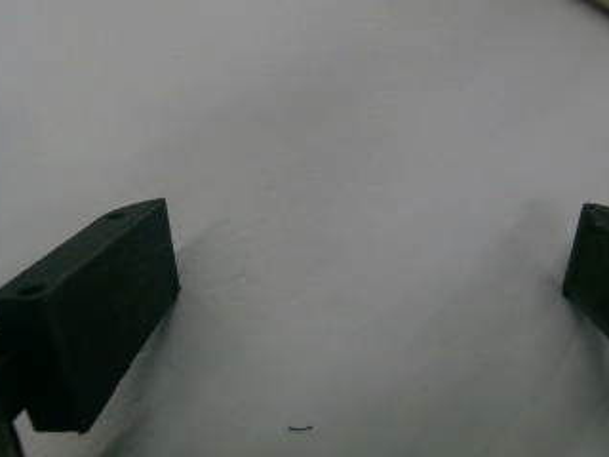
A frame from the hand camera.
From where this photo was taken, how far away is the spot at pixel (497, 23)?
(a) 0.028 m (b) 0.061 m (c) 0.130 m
c
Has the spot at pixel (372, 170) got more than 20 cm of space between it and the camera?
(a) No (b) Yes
a
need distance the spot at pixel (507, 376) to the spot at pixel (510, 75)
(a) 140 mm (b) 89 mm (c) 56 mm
b
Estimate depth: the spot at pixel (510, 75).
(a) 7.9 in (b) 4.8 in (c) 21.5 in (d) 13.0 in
b
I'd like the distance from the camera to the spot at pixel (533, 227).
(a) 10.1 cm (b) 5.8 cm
a
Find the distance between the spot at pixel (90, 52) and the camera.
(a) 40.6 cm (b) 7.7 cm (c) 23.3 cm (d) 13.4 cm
d
